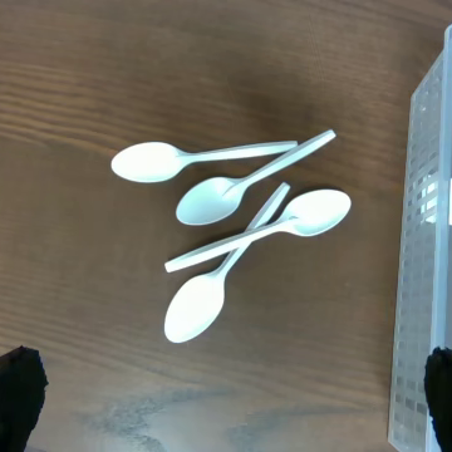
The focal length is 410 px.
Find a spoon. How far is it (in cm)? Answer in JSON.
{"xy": [211, 200], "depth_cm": 35.5}
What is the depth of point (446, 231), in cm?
27.8
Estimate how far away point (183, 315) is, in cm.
33.3
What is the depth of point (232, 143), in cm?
37.8
